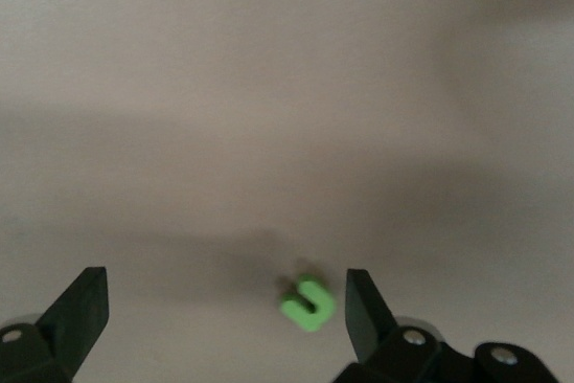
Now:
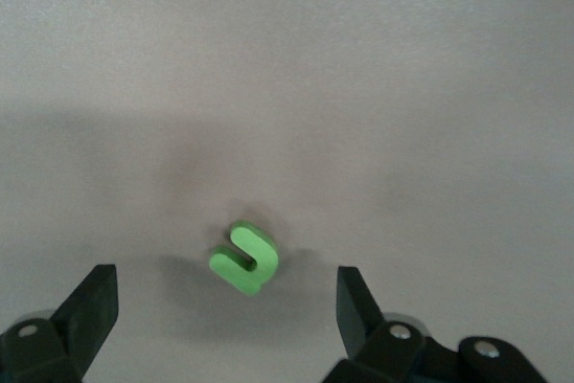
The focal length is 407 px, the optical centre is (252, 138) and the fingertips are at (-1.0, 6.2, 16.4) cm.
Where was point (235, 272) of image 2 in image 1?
[300, 314]
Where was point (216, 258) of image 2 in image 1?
[285, 305]
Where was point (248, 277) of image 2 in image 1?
[311, 318]
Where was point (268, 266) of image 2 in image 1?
[328, 309]
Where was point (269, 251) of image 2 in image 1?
[329, 299]
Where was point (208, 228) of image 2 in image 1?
[277, 279]
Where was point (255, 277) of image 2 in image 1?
[317, 317]
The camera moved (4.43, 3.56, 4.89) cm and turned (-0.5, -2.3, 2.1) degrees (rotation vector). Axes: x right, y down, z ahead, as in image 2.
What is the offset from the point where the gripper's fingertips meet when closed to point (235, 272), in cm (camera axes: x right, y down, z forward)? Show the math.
In image 1: (300, 314)
Lens distortion: small
With the camera's turn undone = (300, 314) rotated by (0.5, 2.3, -2.1) degrees = (323, 309)
Disparity in x = 323 - 235 = 88 px
Pixels from centre = 323 - 252 = 71 px
Depth = (focal length · move right - pixels from centre · move ahead) / disparity = (407 · 4.43 - 71 · 4.89) / 88 = (1803.01 - 347.19) / 88 = 1455.82 / 88 = 16.5 cm
Right of the camera = (x - centre x) · depth / focal length = (235 - 252) · 16.5 / 407 = -0.7 cm
Down from the camera = (y - centre y) · depth / focal length = (272 - 138) · 16.5 / 407 = 5.4 cm
Offset = (right, down, depth) - fingertips = (-0.7, 5.4, 16.5) - (-1.0, 6.2, 16.4) = (0.3, -0.8, 0.1) cm
Between the fingers? yes
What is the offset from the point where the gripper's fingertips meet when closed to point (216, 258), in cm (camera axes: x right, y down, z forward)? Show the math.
In image 1: (285, 305)
Lens distortion: small
With the camera's turn undone = (285, 305) rotated by (0.5, 2.3, -2.1) degrees = (307, 300)
Disparity in x = 307 - 216 = 91 px
Pixels from centre = 307 - 252 = 55 px
Depth = (focal length · move right - pixels from centre · move ahead) / disparity = (407 · 4.43 - 55 · 4.89) / 91 = (1803.01 - 268.95) / 91 = 1534.06 / 91 = 16.9 cm
Right of the camera = (x - centre x) · depth / focal length = (216 - 252) · 16.9 / 407 = -1.5 cm
Down from the camera = (y - centre y) · depth / focal length = (258 - 138) · 16.9 / 407 = 5.0 cm
Offset = (right, down, depth) - fingertips = (-1.5, 5.0, 16.9) - (-1.0, 6.2, 16.4) = (-0.5, -1.2, 0.5) cm
Between the fingers? maybe
